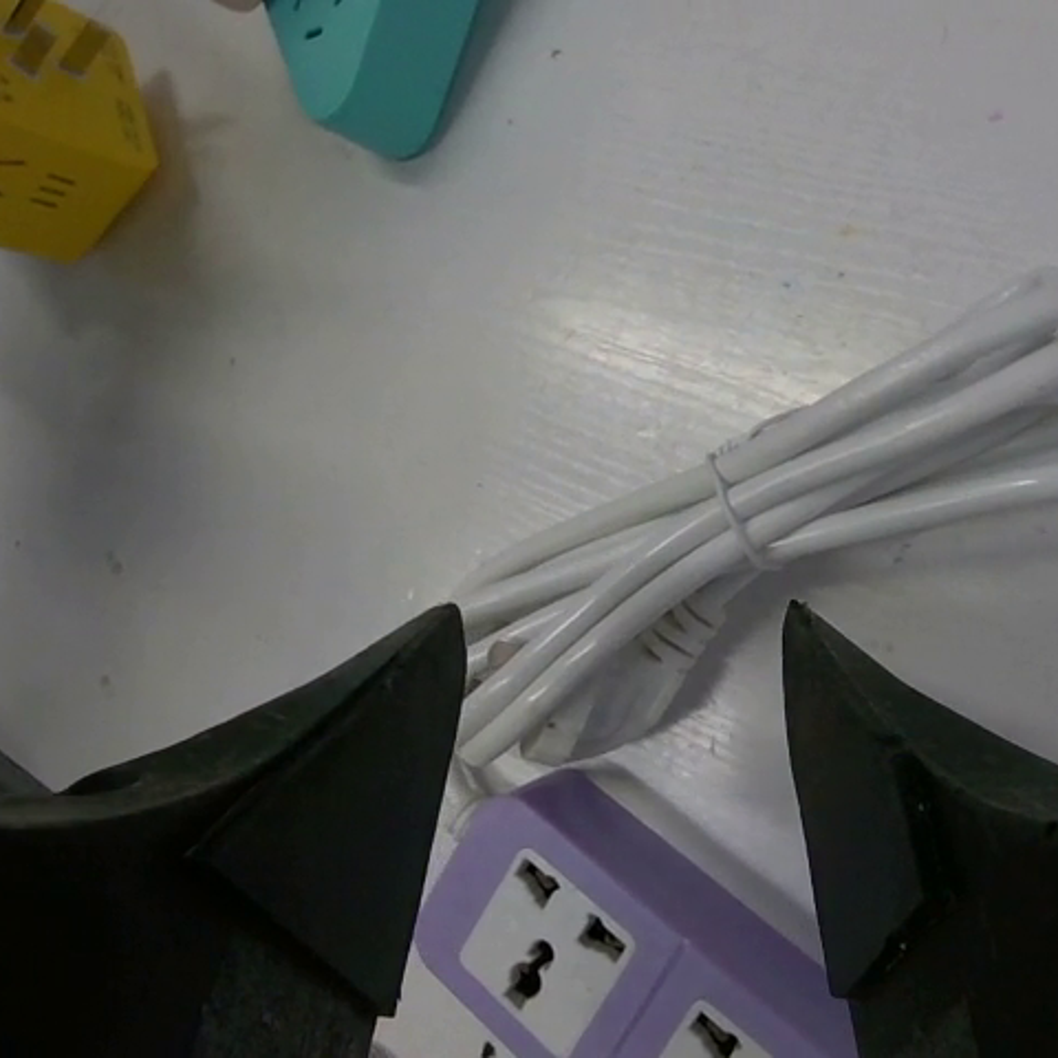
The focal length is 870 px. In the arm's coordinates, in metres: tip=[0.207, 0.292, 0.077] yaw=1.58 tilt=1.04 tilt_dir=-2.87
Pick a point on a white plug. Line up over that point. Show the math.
White plug: pixel (638, 668)
Spot straight below the gripper: (724, 629)
Error right in the image ≈ -0.017 m
Error up in the image ≈ -0.009 m
Image right, in the arm's axes = (cos(yaw), sin(yaw)) = (cos(1.58), sin(1.58)) = (-0.009, 1.000)
Image up, in the arm's axes = (-sin(yaw), cos(yaw)) = (-1.000, -0.009)
Move = error right × image right + error up × image up = -0.017 × (-0.009, 1.000) + (-0.009) × (-1.000, -0.009) = (0.009, -0.017) m
New position = tip + move = (0.207, 0.292) + (0.009, -0.017) = (0.216, 0.275) m
Length of the move = √(0.009² + (-0.017)²) = 0.019 m
Lined up before the move (within 0.02 m)? 0.019 < 0.02, so yes
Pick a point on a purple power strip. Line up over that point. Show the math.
Purple power strip: pixel (589, 937)
Spot straight below the gripper: (724, 629)
Error right in the image ≈ -0.027 m
Error up in the image ≈ -0.068 m
Image right, in the arm's axes = (cos(yaw), sin(yaw)) = (cos(1.58), sin(1.58)) = (-0.009, 1.000)
Image up, in the arm's axes = (-sin(yaw), cos(yaw)) = (-1.000, -0.009)
Move = error right × image right + error up × image up = -0.027 × (-0.009, 1.000) + (-0.068) × (-1.000, -0.009) = (0.068, -0.026) m
New position = tip + move = (0.207, 0.292) + (0.068, -0.026) = (0.275, 0.266) m
Length of the move = √(0.068² + (-0.026)²) = 0.073 m
Lined up before the move (within 0.02 m)? 0.073 ≥ 0.02, so no
